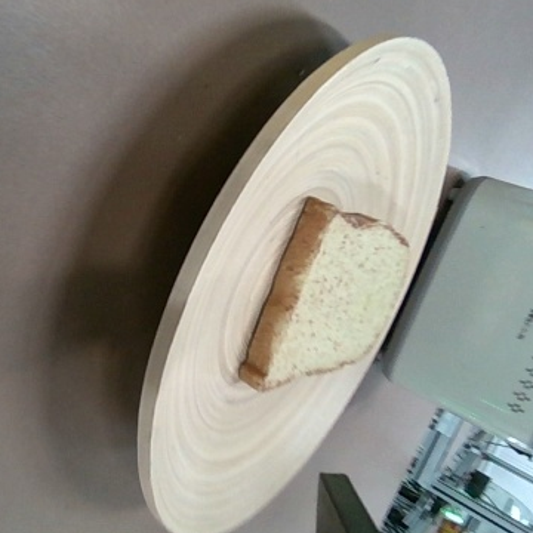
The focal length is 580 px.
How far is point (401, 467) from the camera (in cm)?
116.0
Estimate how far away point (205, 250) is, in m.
0.21
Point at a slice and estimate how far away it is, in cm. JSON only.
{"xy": [338, 282], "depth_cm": 34.0}
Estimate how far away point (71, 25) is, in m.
0.18
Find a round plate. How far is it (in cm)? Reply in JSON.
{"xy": [359, 138], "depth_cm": 31.6}
